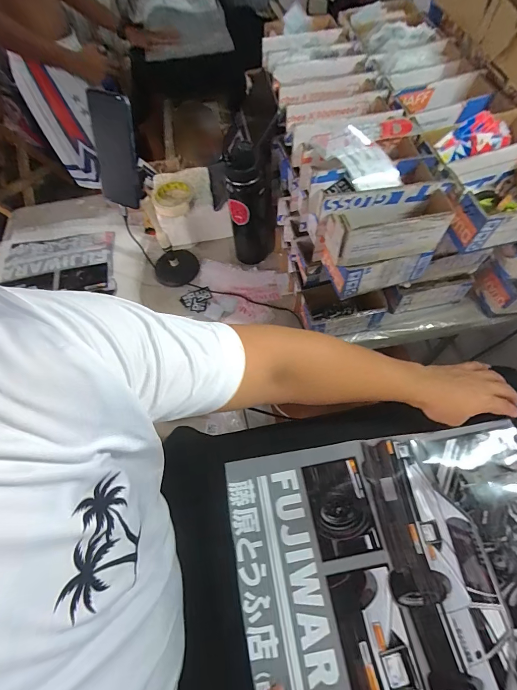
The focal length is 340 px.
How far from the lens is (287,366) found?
0.342 metres

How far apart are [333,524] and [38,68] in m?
1.547

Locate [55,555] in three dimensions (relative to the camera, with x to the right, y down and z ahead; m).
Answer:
(-0.112, 0.116, 0.186)

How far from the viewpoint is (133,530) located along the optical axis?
0.838 ft

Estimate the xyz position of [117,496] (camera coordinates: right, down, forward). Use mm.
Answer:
(-100, 107, 239)

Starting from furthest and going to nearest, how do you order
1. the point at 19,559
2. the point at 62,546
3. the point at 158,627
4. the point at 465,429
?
the point at 465,429, the point at 158,627, the point at 62,546, the point at 19,559

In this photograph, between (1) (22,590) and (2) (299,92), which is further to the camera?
(2) (299,92)

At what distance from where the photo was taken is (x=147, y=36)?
1.291 metres

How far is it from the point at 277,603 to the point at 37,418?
0.387 m

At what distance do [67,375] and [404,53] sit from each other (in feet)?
2.625

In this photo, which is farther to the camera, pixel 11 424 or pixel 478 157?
pixel 478 157

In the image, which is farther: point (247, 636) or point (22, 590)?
point (247, 636)

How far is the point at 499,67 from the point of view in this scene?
569 mm

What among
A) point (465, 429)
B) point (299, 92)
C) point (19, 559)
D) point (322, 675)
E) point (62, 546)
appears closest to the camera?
point (19, 559)

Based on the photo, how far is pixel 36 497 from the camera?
182 mm

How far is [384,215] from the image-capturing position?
1.684 feet

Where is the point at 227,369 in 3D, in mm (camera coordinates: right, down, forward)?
(-26, 20, 279)

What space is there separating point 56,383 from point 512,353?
885 mm

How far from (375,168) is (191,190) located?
46.6cm

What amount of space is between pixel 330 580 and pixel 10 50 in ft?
5.318

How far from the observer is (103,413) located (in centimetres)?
21.1

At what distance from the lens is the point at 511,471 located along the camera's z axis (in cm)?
46.5

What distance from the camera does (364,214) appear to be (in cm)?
50.5
